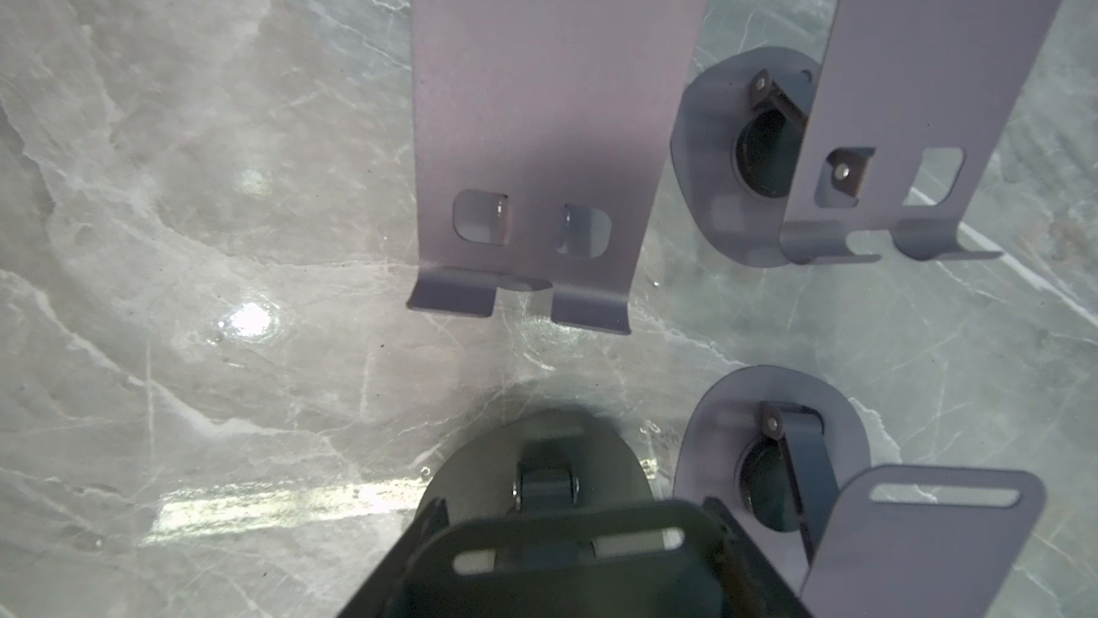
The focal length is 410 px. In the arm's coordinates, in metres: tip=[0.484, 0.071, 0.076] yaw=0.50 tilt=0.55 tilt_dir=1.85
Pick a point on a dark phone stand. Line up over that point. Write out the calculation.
Dark phone stand: at (541, 455)
Going straight down, the gripper lands at: (556, 444)
Gap right in the image ~ -0.006 m
Gap up in the image ~ -0.004 m
Image right, in the arm's axes = (cos(yaw), sin(yaw)) = (cos(0.50), sin(0.50)) = (0.878, 0.479)
Image up, in the arm's axes = (-sin(yaw), cos(yaw)) = (-0.479, 0.878)
Move = gap right * image right + gap up * image up = -0.006 * (0.878, 0.479) + (-0.004) * (-0.479, 0.878) = (-0.003, -0.006) m
Goal = tip + move = (0.484, 0.071) + (-0.003, -0.006) = (0.481, 0.065) m
Length of the move = sqrt((-0.003)**2 + (-0.006)**2) = 0.007 m
Already lined up (within 0.02 m)? 0.007 < 0.02, so yes
